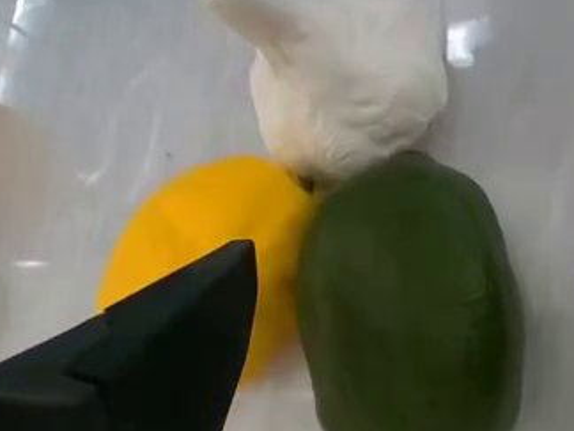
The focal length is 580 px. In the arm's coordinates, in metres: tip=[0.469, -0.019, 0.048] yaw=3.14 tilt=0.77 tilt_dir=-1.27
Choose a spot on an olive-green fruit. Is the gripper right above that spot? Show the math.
Olive-green fruit: pixel (410, 316)
Where the gripper would land: (429, 279)
Gap right in the picture ~ -0.005 m
Gap up in the picture ~ -0.007 m
Picture right, in the arm's axes = (cos(yaw), sin(yaw)) = (cos(3.14), sin(3.14)) = (-1.000, 0.002)
Picture up, in the arm's axes = (-sin(yaw), cos(yaw)) = (-0.002, -1.000)
Move = gap right * picture right + gap up * picture up = -0.005 * (-1.000, 0.002) + (-0.007) * (-0.002, -1.000) = (0.005, 0.007) m
Target = tip + move = (0.469, -0.019) + (0.005, 0.007) = (0.474, -0.012) m
Length of the move = sqrt(0.005**2 + 0.007**2) = 0.009 m
Lined up (within 0.02 m)? 0.009 < 0.02, so yes
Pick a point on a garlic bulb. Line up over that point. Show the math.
Garlic bulb: pixel (341, 75)
Where the gripper would land: (429, 279)
Gap right in the picture ~ -0.021 m
Gap up in the picture ~ 0.051 m
Picture right, in the arm's axes = (cos(yaw), sin(yaw)) = (cos(3.14), sin(3.14)) = (-1.000, 0.002)
Picture up, in the arm's axes = (-sin(yaw), cos(yaw)) = (-0.002, -1.000)
Move = gap right * picture right + gap up * picture up = -0.021 * (-1.000, 0.002) + 0.051 * (-0.002, -1.000) = (0.021, -0.051) m
Target = tip + move = (0.469, -0.019) + (0.021, -0.051) = (0.490, -0.070) m
Length of the move = sqrt(0.021**2 + (-0.051)**2) = 0.055 m
Lined up before the move (within 0.02 m)? 0.055 >= 0.02, so no
